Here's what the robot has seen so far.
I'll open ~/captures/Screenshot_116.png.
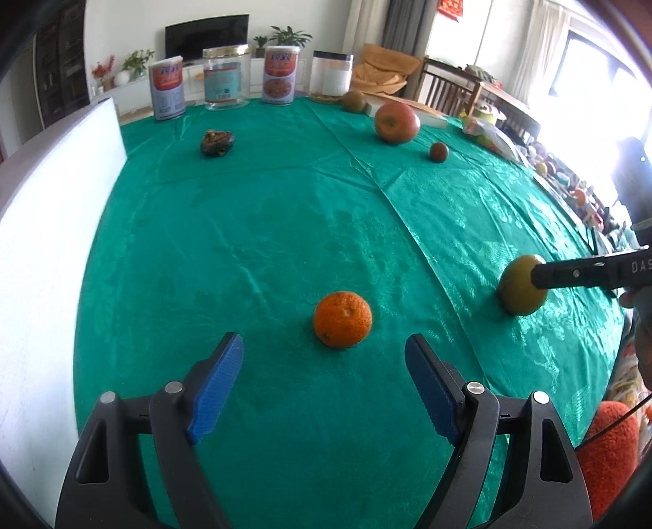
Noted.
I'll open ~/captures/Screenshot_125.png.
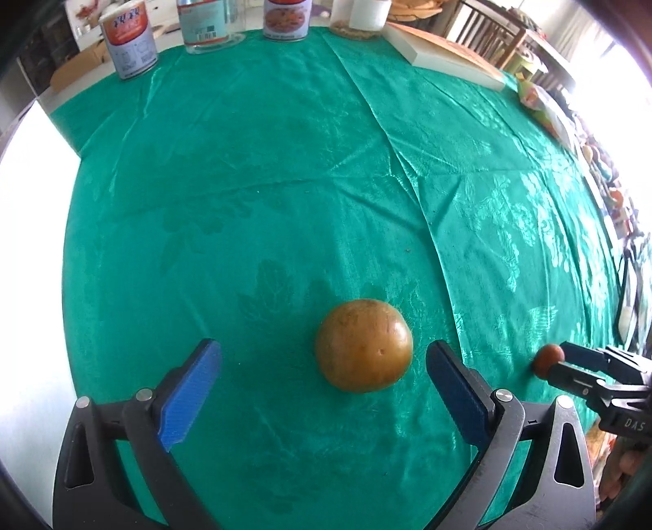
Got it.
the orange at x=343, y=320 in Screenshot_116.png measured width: 32 mm
